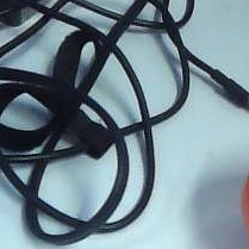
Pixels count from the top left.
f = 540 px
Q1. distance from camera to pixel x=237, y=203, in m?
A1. It's 0.249 meters away.

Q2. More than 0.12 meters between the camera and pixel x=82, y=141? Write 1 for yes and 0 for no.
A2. 1

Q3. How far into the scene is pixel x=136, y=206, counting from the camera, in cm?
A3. Roughly 23.8 centimeters.

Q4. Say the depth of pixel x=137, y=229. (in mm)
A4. About 233 millimeters from the camera.

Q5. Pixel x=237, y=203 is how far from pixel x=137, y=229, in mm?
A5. Roughly 51 millimeters.

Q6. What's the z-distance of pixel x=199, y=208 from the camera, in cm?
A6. 24.5 centimeters, roughly.

